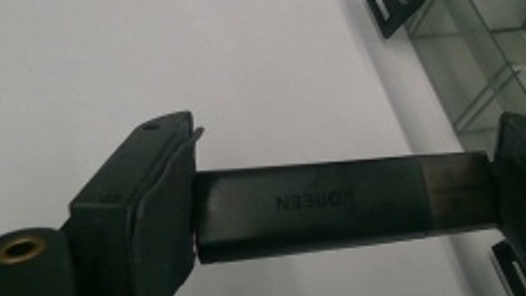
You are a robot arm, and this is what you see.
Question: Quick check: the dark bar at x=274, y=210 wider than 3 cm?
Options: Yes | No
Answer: No

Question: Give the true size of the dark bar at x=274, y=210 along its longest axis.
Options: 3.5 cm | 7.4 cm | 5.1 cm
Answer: 5.1 cm

